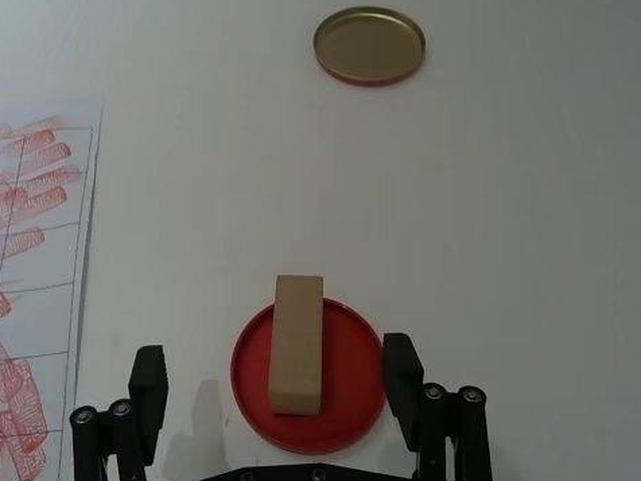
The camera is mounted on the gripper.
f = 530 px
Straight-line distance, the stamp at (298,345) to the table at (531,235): 5 in.
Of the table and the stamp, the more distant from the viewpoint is the table.
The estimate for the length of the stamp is 2 in.
